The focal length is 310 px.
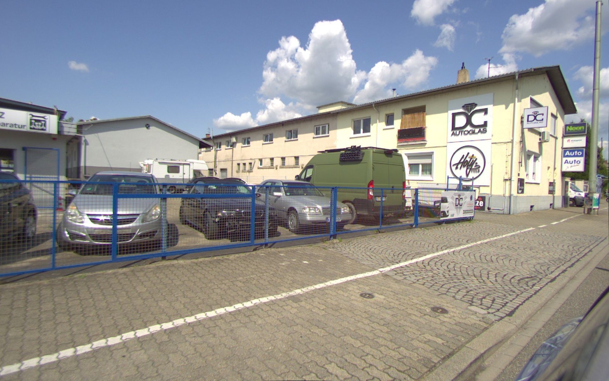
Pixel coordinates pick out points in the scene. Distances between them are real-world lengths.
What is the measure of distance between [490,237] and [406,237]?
8.61ft

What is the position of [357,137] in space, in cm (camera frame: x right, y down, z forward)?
(451, -379, 2497)

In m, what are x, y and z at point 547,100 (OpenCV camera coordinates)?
(15.60, -5.26, 19.85)

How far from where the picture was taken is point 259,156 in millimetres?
35553

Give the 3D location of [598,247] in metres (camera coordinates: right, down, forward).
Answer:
(7.68, 1.50, 8.12)

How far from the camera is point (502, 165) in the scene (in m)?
17.3

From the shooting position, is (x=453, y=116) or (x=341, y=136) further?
(x=341, y=136)

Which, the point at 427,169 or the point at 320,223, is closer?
the point at 320,223

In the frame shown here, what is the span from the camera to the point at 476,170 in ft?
59.7

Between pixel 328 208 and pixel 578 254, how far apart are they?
18.6ft

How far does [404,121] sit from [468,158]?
4.90 meters

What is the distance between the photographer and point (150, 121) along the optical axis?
3166 centimetres

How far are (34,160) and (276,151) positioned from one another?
2332cm

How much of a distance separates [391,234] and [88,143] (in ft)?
97.1

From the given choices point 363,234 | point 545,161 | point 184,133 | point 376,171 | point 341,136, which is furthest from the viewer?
point 184,133

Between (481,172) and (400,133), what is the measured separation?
586 cm

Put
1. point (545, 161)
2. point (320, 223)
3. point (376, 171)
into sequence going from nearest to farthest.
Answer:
point (320, 223) < point (376, 171) < point (545, 161)

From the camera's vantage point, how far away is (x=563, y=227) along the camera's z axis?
12.0 metres

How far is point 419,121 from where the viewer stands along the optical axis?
20722 mm

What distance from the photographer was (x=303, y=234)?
841cm

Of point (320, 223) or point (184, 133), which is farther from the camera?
point (184, 133)

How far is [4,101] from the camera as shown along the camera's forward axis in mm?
57066

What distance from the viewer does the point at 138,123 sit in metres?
31.0
